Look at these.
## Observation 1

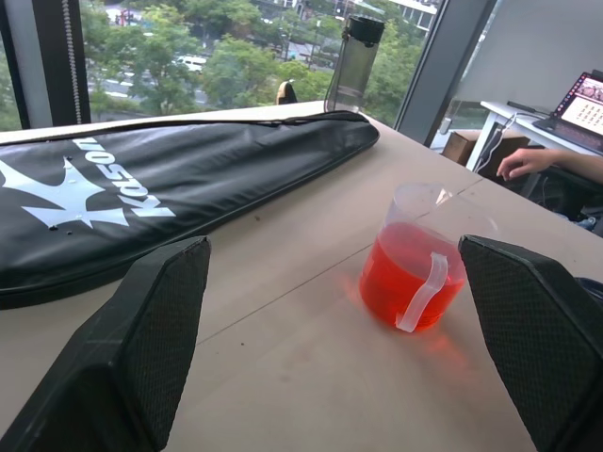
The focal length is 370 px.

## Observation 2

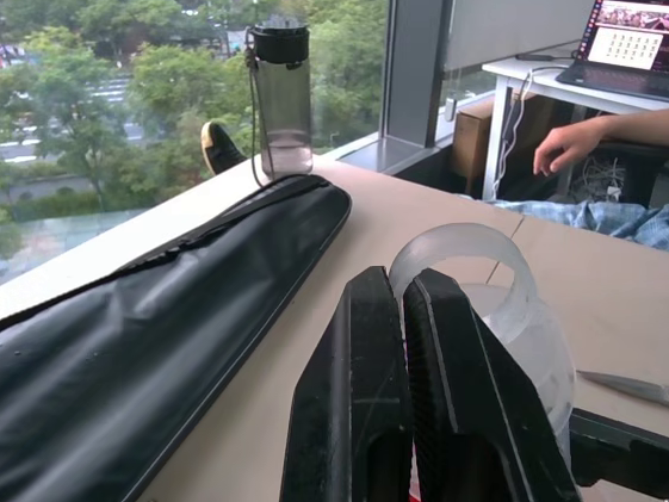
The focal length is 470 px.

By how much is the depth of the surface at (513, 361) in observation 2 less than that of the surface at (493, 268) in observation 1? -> 2.2 centimeters
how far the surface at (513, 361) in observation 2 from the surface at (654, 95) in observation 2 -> 116.6 centimeters
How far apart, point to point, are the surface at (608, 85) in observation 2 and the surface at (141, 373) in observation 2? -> 112.9 centimeters
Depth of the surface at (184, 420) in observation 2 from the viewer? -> 28.2 centimeters
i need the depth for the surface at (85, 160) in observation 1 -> 36.4 centimeters
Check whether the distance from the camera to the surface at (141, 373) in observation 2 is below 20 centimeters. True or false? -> false
